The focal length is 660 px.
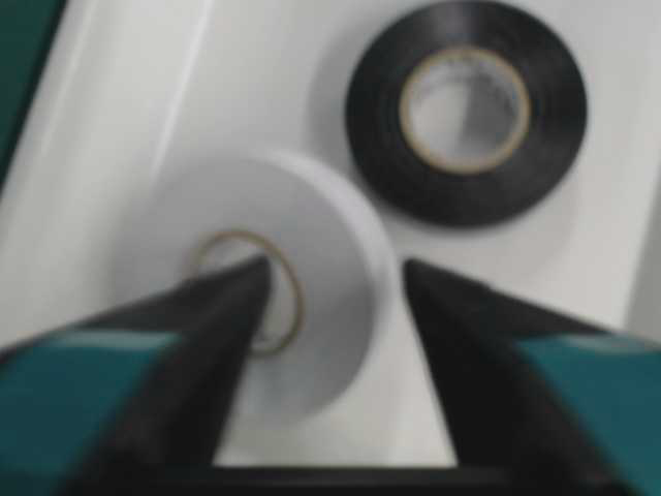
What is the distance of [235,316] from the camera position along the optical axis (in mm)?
125

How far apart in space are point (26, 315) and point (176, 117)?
83mm

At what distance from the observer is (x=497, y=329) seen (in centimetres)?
10.4

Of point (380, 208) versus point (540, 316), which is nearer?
point (540, 316)

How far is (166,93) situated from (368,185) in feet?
0.26

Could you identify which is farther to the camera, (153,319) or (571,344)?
(153,319)

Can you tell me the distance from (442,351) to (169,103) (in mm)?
144

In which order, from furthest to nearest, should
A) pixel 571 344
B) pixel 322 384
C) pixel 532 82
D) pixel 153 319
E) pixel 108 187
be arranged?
pixel 108 187 > pixel 532 82 > pixel 322 384 > pixel 153 319 > pixel 571 344

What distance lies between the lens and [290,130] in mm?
223

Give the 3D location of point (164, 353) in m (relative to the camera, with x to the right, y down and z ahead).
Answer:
(-0.020, 0.015, 0.087)

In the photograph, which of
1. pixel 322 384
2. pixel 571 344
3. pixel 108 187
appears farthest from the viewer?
pixel 108 187

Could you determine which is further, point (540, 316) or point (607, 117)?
point (607, 117)

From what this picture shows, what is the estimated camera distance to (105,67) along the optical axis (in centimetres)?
20.5

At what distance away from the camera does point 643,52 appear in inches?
8.17

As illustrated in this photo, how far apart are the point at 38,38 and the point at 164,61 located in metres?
0.06

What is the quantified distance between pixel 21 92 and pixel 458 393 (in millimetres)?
196

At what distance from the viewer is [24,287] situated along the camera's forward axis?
0.642ft

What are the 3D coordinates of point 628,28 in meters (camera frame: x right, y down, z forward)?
(0.099, -0.069, 0.210)

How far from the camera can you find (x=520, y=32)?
0.20m

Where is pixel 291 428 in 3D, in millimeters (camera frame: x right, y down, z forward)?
(-8, 58, 206)

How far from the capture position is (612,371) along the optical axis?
0.08 meters

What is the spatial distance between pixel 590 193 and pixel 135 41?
0.501ft

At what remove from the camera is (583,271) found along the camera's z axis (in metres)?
0.20
